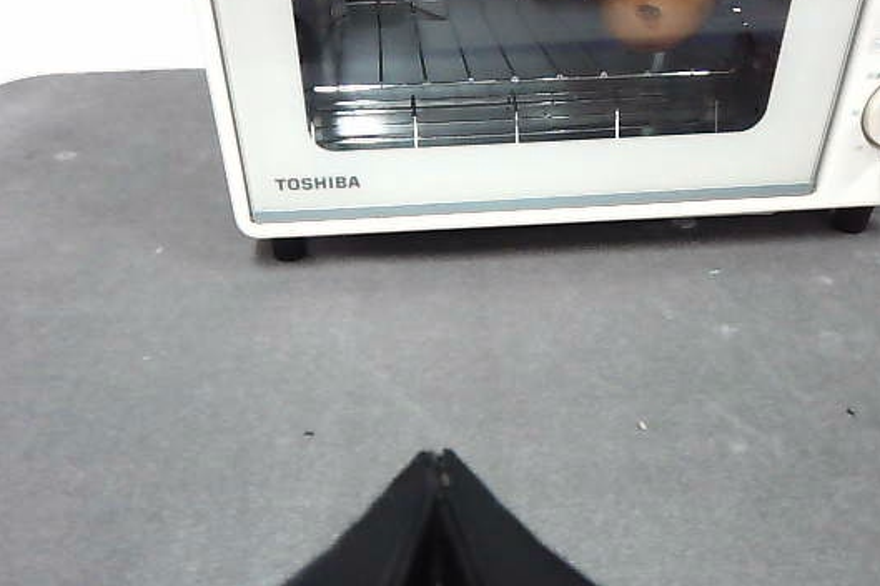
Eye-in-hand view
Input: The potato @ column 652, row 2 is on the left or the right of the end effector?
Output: right
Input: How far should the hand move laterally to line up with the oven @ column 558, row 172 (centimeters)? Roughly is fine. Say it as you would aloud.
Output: right six centimetres
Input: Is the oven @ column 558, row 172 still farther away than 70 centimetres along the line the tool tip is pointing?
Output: no
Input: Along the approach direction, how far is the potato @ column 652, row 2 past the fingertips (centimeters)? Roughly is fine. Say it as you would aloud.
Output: twenty-six centimetres
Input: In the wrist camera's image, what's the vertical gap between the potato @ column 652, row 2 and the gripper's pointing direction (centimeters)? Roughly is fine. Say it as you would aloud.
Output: up nine centimetres
